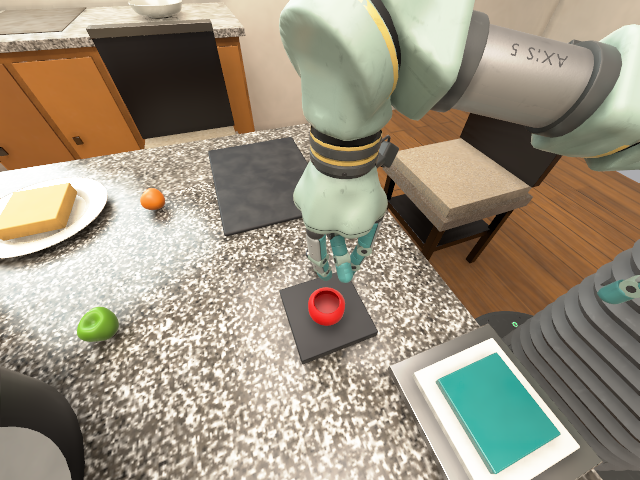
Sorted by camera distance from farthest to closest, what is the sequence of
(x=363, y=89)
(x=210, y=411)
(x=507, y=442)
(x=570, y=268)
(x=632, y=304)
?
(x=570, y=268) > (x=632, y=304) > (x=210, y=411) > (x=507, y=442) > (x=363, y=89)

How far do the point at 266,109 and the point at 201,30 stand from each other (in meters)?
1.30

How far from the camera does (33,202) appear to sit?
58.3cm

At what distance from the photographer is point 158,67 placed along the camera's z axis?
1121 mm

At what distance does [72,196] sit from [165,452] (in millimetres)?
610

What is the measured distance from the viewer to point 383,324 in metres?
0.46

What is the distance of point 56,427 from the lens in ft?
1.04

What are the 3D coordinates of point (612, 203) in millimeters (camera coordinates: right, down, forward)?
(2035, -254, 1855)

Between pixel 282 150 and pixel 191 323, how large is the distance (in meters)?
0.54

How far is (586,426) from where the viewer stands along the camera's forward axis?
54.3cm

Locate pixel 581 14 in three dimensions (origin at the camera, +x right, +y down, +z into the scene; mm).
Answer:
(2432, -2097, 2480)

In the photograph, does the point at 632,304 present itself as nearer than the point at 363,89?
No

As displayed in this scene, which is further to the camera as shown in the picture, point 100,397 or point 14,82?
point 14,82

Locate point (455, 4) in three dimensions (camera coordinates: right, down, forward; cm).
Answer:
(7.3, -12.8, 14.5)

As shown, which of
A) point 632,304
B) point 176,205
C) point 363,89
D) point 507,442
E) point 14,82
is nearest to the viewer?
point 363,89

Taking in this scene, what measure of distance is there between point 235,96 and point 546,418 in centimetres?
174.8

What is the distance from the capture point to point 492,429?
32.4 cm

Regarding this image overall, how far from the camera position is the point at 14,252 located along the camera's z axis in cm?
52.2

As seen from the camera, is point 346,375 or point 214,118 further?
point 214,118

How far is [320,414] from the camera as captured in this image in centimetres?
36.8

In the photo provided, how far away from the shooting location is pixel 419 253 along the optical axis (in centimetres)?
55.8

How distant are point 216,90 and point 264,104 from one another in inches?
45.24

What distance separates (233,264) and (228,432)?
0.911 feet
